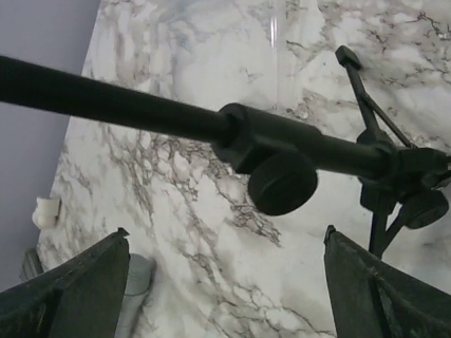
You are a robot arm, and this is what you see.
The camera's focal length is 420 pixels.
1. Exercise: find the lateral displacement from the fingertips to the small black knob at [284, 182]. Use cm. Roughly is fine.
right by 2
2. Would the gripper have to move left or right to meet the stand at [275, 149]?
right
